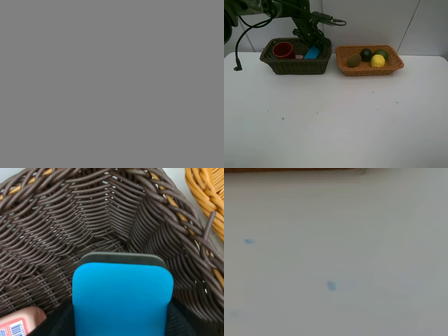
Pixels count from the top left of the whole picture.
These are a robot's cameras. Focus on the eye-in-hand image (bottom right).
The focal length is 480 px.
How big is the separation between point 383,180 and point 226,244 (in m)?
0.18

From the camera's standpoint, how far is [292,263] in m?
0.46

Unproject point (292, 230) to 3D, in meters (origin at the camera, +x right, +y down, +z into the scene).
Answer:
(-0.044, -0.022, 0.487)

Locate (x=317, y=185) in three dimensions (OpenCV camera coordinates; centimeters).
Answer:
(-2.0, -7.4, 52.8)

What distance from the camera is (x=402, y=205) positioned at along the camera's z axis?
0.50 metres

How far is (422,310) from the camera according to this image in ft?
1.38

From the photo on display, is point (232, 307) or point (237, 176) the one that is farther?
point (237, 176)

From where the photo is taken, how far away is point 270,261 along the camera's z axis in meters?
0.46

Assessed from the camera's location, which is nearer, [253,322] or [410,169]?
[253,322]

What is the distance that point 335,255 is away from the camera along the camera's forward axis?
18.27 inches

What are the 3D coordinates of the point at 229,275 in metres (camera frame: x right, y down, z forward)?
(-0.099, 0.021, 0.455)

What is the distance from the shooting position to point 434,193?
0.51 m

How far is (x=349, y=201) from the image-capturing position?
1.674 ft

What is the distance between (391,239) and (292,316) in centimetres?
12.5

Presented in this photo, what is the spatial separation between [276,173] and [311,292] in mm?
169

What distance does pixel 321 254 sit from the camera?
18.35 inches

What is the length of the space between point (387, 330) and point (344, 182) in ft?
0.62

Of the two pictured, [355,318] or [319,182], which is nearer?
[355,318]

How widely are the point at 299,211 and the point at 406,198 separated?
115mm

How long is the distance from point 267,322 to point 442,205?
218 mm

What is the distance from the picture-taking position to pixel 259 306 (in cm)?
43.2
